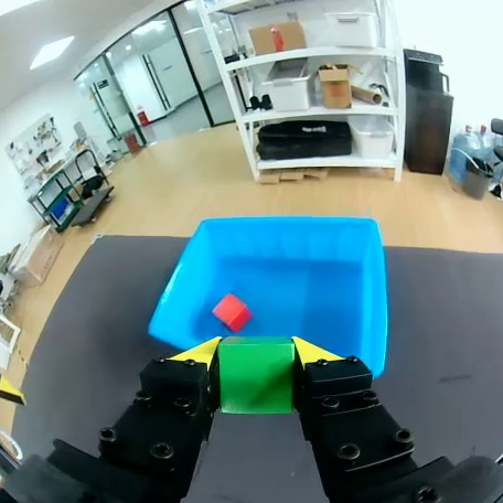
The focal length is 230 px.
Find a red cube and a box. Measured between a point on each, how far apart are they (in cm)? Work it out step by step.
Red cube: at (233, 313), depth ≈ 25.5 cm
Box: at (288, 234), depth ≈ 28.5 cm
Offset in the image plane ≈ 11.2 cm
Depth offset = 28.5 - 25.5 = 3.0 cm
Total distance = sqrt(offset in the image plane^2 + depth offset^2) = sqrt(11.2^2 + 3.0^2) = 11.6 cm
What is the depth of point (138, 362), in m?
0.27
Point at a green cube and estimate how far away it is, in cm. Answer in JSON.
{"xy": [256, 375], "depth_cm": 8.9}
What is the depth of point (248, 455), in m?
0.18
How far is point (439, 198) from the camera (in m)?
1.27
